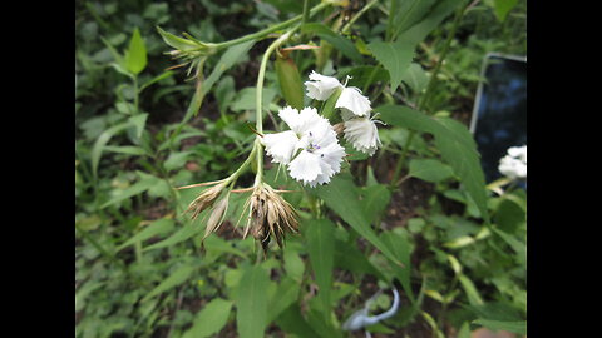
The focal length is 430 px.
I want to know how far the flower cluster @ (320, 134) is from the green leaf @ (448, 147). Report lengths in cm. roughly 8.4 centimetres
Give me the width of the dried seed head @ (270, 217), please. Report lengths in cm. roughly 2.0 centimetres
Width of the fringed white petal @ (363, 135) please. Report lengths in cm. roughly 1.1 centimetres
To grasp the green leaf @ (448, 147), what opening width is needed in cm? roughly 1.6 centimetres
